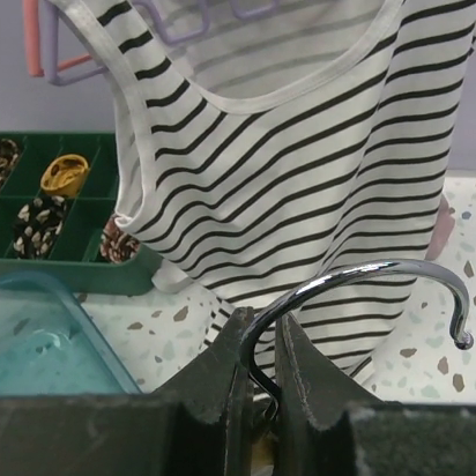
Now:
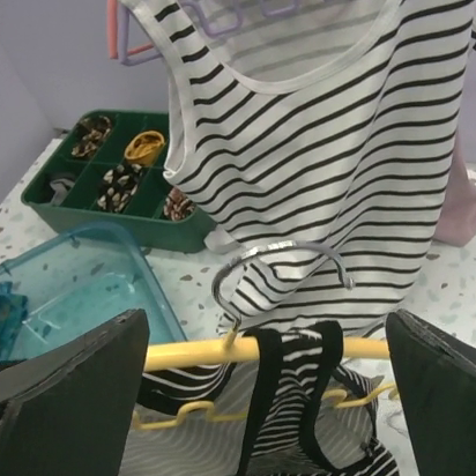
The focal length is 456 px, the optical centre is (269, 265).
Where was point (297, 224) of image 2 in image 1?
[277, 263]
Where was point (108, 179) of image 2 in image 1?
[23, 217]
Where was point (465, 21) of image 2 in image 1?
[468, 23]
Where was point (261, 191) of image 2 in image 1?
[236, 230]
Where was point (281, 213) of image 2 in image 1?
[258, 252]
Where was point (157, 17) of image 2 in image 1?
[101, 21]
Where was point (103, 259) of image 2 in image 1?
[27, 313]
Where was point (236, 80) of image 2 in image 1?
[204, 99]
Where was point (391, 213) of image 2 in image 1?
[377, 238]
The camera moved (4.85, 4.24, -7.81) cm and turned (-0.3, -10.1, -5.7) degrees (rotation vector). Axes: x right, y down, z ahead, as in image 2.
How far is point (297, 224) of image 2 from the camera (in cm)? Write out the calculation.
Match in image 1: (277, 263)
Lens distortion: small
Without the rotation = (277, 263) rotated by (0.3, 10.1, 5.7) degrees = (359, 265)
Parallax in x = 359 - 297 = 62 px
Pixels from centre = 359 - 269 = 90 px
Depth = (focal length · move right - pixels from centre · move ahead) / parallax = (456 · 4.85 - 90 · (-7.81)) / 62 = (2211.6 - (-702.9)) / 62 = 2914.5 / 62 = 47.0 cm
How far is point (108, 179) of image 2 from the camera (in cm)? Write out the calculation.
Match in image 1: (23, 217)
Lens distortion: small
Without the rotation = (23, 217) rotated by (0.3, 10.1, 5.7) degrees = (124, 199)
Parallax in y = 199 - 179 = 20 px
Pixels from centre = 199 - 265 = -66 px
Depth = (focal length · move down - pixels from centre · move ahead) / parallax = (456 · 4.24 - (-66) · (-7.81)) / 20 = (1933.44 - 515.46) / 20 = 1417.98 / 20 = 70.9 cm
